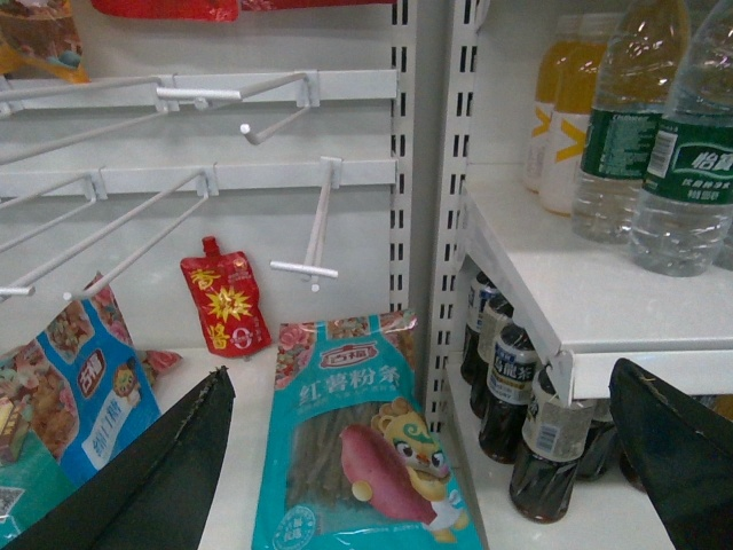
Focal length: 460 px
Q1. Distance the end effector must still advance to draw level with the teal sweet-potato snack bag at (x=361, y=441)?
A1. 248 millimeters.

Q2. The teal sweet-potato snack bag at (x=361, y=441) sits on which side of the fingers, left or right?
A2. Left.

